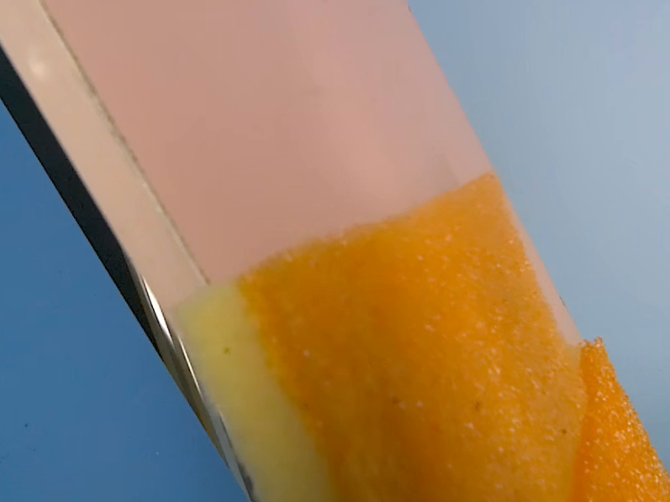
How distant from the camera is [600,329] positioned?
370 mm

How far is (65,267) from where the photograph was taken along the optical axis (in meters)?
0.372

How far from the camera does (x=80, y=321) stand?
0.364 m

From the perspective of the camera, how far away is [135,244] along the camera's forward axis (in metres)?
0.094

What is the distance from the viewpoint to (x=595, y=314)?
370mm

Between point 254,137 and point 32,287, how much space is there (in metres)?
0.287

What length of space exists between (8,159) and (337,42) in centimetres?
28.7

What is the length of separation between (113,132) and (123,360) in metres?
0.317

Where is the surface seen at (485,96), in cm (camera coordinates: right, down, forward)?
(10.5, -10.1, 39.2)

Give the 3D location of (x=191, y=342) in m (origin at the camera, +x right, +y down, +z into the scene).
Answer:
(-0.023, 0.014, 0.091)

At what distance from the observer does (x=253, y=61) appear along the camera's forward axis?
13.2 centimetres

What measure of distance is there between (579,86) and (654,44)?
0.150ft

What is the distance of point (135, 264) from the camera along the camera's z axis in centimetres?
9.5

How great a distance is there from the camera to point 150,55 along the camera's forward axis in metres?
0.103

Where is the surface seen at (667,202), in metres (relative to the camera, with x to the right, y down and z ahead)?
(0.203, -0.028, 0.341)

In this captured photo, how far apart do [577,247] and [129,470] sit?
1.033 ft

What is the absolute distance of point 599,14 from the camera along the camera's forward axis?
348mm

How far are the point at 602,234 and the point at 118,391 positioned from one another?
1.066ft
